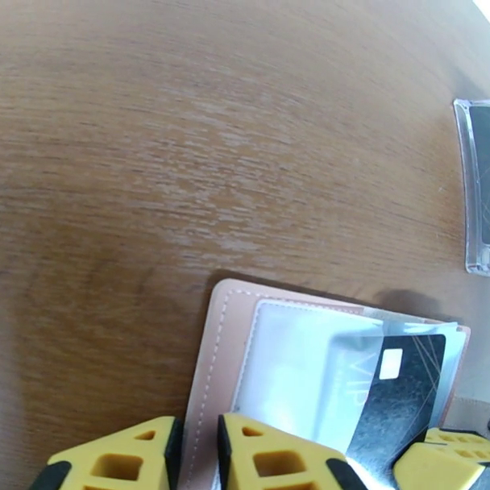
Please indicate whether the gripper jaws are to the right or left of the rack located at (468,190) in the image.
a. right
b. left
b
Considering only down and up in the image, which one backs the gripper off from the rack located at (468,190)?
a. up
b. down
b
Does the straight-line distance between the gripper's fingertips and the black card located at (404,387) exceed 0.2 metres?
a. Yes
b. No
b
